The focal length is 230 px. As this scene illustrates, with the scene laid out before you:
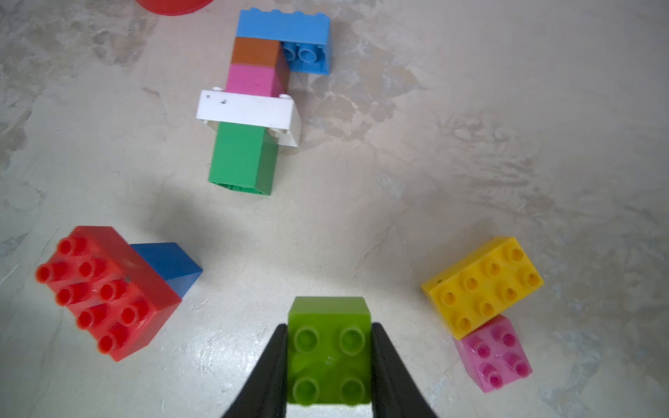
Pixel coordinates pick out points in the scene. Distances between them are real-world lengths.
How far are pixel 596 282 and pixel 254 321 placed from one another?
0.796 feet

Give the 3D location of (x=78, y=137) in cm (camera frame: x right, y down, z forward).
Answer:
(-21.2, -5.5, 19.7)

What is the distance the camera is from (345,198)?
179 mm

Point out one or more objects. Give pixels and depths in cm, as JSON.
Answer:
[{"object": "lime brick", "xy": [329, 361], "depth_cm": 8.5}]

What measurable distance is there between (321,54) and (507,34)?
148mm

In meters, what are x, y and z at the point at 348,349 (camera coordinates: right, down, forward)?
(0.007, 0.048, 0.085)

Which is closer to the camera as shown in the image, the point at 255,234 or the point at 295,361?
the point at 295,361

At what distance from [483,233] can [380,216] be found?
0.07 metres

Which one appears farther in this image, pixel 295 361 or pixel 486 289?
pixel 486 289

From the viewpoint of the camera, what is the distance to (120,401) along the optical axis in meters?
0.17

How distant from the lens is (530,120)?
6.95 inches

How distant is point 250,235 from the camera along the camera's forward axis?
0.18 meters

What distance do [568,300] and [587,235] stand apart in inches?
1.75

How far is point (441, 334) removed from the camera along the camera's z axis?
167mm

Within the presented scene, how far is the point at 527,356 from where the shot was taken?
0.533 feet

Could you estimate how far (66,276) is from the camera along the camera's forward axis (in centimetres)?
12.4

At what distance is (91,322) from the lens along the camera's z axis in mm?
120

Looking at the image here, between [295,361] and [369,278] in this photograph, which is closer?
[295,361]
